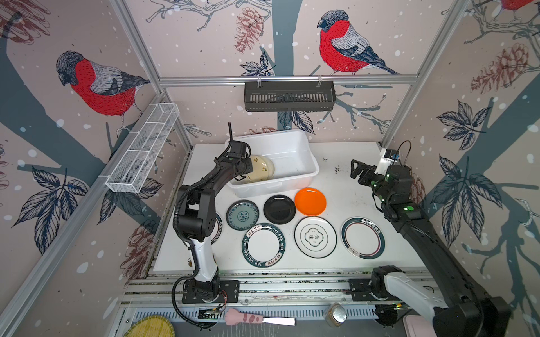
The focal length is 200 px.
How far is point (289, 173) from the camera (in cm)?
110.9
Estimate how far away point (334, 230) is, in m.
0.879
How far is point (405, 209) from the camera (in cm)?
54.7
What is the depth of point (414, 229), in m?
0.504
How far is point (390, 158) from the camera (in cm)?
65.1
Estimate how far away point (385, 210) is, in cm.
57.9
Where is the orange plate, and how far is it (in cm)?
(309, 201), 97.8 cm
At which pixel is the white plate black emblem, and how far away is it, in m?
(315, 237), 0.875 m
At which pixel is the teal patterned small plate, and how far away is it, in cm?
(248, 220), 92.8 cm
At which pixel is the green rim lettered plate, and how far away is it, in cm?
(263, 241), 86.0 cm
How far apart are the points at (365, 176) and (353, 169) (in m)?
0.060
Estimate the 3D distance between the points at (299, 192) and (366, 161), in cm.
45.5
